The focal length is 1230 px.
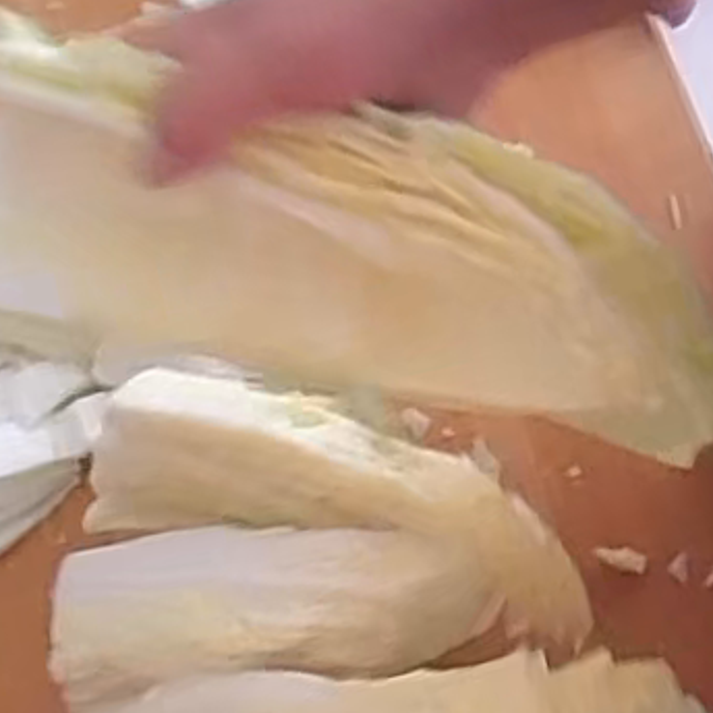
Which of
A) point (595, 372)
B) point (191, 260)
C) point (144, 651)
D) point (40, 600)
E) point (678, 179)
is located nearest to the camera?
point (595, 372)

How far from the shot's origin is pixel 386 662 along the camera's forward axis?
41.8 cm

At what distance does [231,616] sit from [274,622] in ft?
0.05

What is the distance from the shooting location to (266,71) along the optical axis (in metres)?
0.31

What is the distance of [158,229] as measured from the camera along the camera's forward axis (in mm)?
356

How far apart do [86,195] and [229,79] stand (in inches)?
2.93

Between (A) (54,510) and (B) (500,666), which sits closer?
(B) (500,666)

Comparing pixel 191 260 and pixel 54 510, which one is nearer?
pixel 191 260

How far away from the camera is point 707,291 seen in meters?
0.54

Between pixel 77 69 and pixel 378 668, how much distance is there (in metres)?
0.22

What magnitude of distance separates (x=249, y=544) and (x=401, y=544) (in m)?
0.05

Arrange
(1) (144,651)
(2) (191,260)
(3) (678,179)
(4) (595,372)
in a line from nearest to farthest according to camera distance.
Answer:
(4) (595,372), (2) (191,260), (1) (144,651), (3) (678,179)

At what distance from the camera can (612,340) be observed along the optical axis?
0.31 m

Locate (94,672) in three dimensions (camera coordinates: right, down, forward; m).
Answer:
(-0.085, 0.103, 0.421)

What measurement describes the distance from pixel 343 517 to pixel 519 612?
0.07 metres

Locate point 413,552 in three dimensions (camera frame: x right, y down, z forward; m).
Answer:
(0.020, 0.066, 0.417)

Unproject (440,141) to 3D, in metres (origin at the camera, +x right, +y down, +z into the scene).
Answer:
(0.022, -0.056, 0.318)

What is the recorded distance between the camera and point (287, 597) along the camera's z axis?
16.08 inches

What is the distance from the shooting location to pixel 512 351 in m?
0.32

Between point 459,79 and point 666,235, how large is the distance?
25.2cm

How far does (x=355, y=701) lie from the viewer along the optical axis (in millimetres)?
378

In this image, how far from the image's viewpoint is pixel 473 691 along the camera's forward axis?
1.198 ft

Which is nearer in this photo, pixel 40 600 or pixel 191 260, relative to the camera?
pixel 191 260
